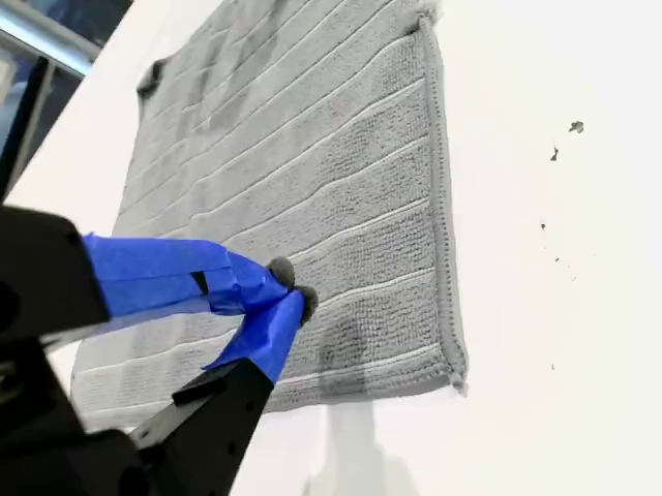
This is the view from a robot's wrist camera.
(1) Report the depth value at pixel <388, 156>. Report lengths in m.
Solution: Around 0.182 m.
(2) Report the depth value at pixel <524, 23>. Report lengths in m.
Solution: Around 0.160 m.
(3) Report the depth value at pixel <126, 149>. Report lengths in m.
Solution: Around 0.418 m.
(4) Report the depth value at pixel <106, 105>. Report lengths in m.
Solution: Around 0.524 m.
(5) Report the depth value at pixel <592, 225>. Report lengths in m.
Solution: Around 0.121 m.
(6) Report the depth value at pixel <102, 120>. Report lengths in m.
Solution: Around 0.512 m.
